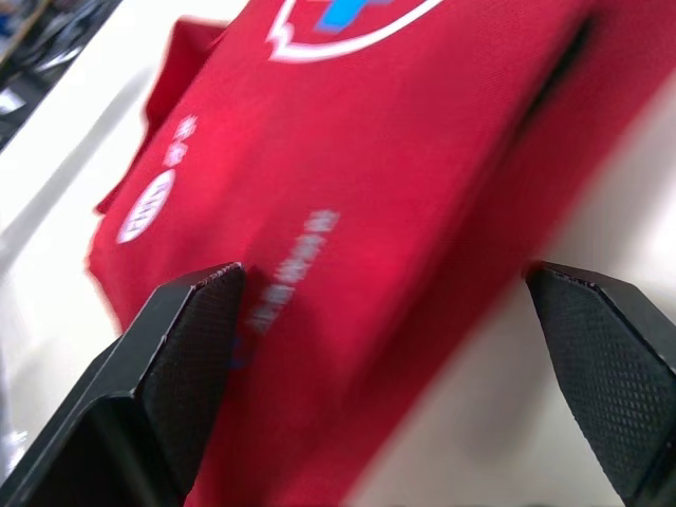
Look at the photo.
Answer this for the image: point (506, 83) closer to the camera than point (274, 52)? Reply YES or NO. -> YES.
Work out how far point (193, 185) is from the camera's viewpoint. (in inches) Reply in plain English. -> From the viewpoint of this photo, point (193, 185) is 5.3 inches away.
What's the camera depth reading for point (484, 80)? (in inches) Reply in plain English. -> From the look of it, point (484, 80) is 3.3 inches from the camera.
As seen in the photo, which lies farther from the camera: point (284, 96) or point (543, 397)? Reply in plain English. -> For point (284, 96) versus point (543, 397), the deeper object is point (284, 96).
